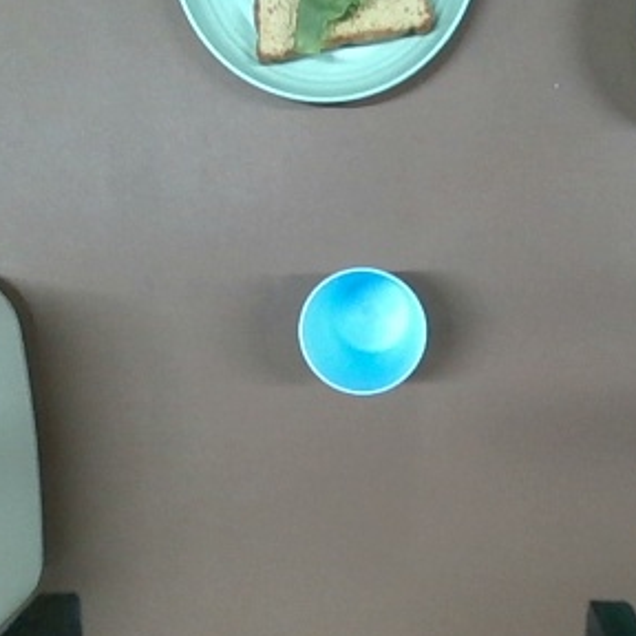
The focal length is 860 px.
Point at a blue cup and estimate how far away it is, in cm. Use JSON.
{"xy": [361, 323], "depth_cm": 58.4}
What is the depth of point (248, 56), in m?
0.563
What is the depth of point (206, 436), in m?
0.614
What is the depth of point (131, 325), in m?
0.605
